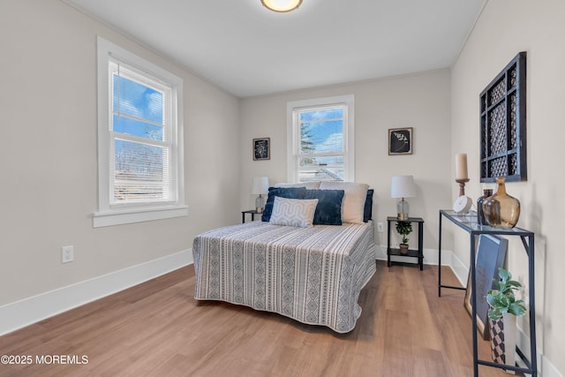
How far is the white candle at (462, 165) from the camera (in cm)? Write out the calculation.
Endpoints: (461, 153), (462, 180)
Actual span ≈ 22.1 cm
Apparent span = √((462 - 461)² + (180 - 153)²) = 27 px
Focal length ≈ 270 px
Depth = focal length · actual span / apparent span = 270 · 22.1 / 27 = 221.0 cm
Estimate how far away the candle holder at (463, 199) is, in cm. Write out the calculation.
Endpoints: (465, 179), (461, 213)
Actual span ≈ 26.1 cm
Apparent span = √((465 - 461)² + (213 - 179)²) = 34 px
Depth = focal length · actual span / apparent span = 270 · 26.1 / 34 = 207.3 cm
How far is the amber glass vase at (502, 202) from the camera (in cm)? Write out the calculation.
Endpoints: (501, 177), (501, 228)
Actual span ≈ 28.6 cm
Apparent span = 228 - 177 = 51 px
Depth = focal length · actual span / apparent span = 270 · 28.6 / 51 = 151.4 cm
